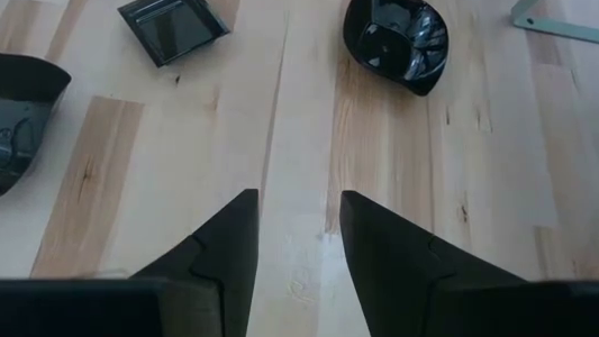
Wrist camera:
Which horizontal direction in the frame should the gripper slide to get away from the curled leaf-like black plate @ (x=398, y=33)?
left

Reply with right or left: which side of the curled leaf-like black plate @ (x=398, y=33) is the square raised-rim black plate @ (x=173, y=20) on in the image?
left

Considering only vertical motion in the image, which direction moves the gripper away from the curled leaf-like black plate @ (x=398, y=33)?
down

